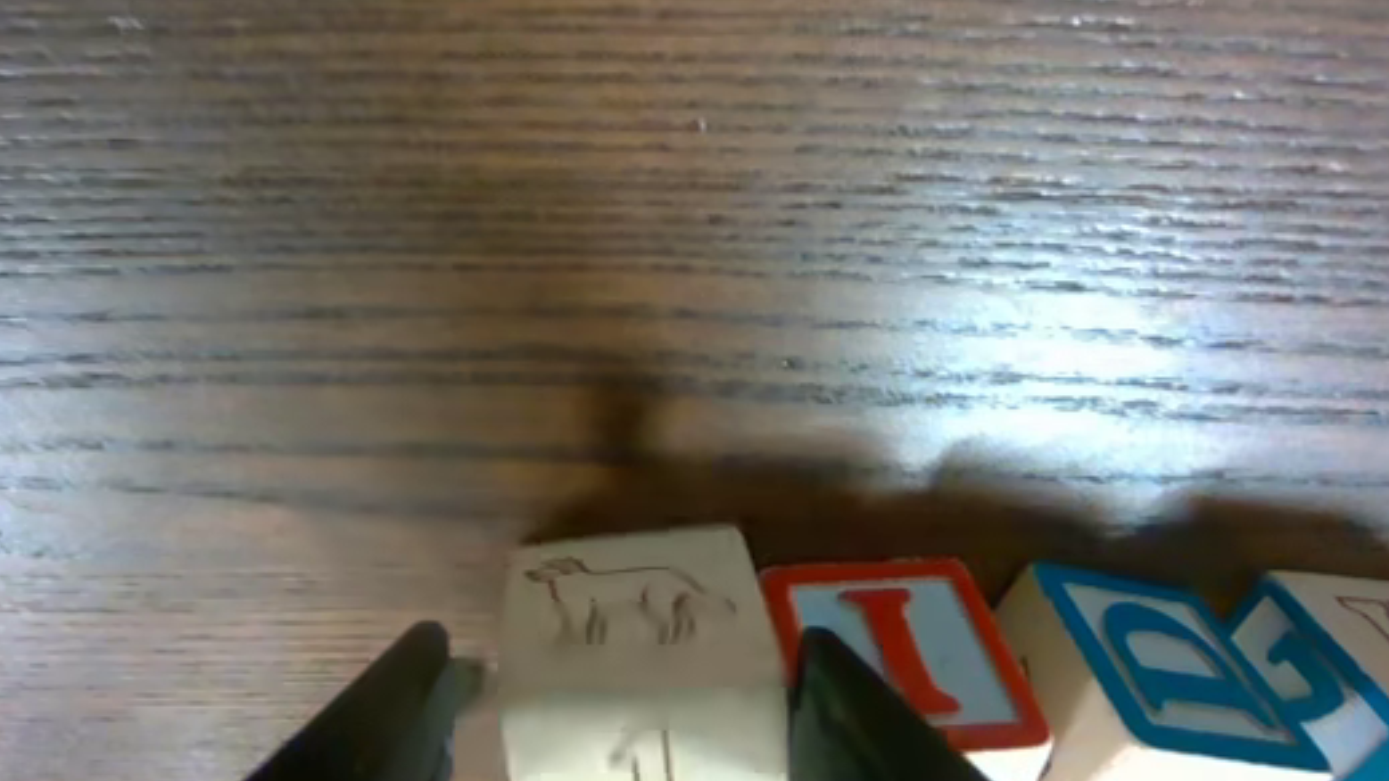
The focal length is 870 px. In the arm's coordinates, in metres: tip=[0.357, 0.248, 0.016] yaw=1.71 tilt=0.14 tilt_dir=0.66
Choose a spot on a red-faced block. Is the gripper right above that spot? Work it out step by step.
Red-faced block: at (903, 608)
Going straight down, the gripper lands at: (616, 671)
Error right in the picture ≈ 0.038 m
Error up in the picture ≈ -0.005 m (measured in the arm's xy plane; from this camera angle, the point appears above the landing spot)
Picture right, in the arm's axes = (cos(yaw), sin(yaw)) = (cos(1.71), sin(1.71)) = (-0.139, 0.990)
Picture up, in the arm's axes = (-sin(yaw), cos(yaw)) = (-0.990, -0.139)
Move = error right × picture right + error up × picture up = 0.038 × (-0.139, 0.990) + (-0.005) × (-0.990, -0.139) = (0.000, 0.038) m
Goal = tip + move = (0.357, 0.248) + (0.000, 0.038) = (0.357, 0.286) m
Length of the move = √(0.000² + 0.038²) = 0.038 m
Lined up (within 0.02 m)? 0.038 ≥ 0.02, so no
